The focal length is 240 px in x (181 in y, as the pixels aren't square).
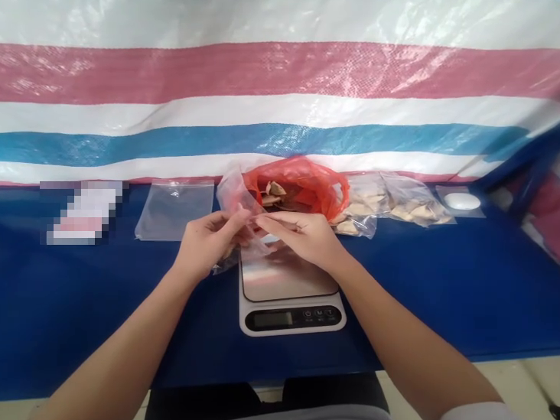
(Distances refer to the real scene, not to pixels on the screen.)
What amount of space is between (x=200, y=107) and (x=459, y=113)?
1.332 feet

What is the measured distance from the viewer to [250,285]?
31.3cm

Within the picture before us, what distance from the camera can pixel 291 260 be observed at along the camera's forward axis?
392 millimetres

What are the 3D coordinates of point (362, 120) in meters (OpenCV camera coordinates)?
(0.127, -0.183, 0.383)

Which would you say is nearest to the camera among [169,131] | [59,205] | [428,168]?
[169,131]

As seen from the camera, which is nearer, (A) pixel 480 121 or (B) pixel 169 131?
(B) pixel 169 131

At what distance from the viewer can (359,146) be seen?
44.5 centimetres

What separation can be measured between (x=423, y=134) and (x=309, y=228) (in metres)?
0.35

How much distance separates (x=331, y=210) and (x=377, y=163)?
198 millimetres

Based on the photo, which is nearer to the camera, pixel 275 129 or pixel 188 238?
pixel 188 238

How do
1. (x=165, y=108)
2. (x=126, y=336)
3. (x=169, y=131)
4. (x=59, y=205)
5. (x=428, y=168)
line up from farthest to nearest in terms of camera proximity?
(x=428, y=168) > (x=59, y=205) > (x=169, y=131) > (x=165, y=108) > (x=126, y=336)

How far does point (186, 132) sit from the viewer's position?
0.38 meters

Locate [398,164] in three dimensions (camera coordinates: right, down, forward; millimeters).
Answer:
(251, -127, 529)

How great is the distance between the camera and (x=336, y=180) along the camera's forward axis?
1.357 ft

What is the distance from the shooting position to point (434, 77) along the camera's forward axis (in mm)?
326

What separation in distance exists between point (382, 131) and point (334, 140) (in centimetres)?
8.5

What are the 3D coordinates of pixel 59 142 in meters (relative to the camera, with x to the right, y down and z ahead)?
(-0.336, -0.137, 0.357)

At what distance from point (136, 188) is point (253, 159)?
252 mm

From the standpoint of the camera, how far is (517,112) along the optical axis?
1.378 ft

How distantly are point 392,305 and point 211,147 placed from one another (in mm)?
404

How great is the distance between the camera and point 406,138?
1.480 feet

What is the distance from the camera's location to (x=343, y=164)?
1.608ft
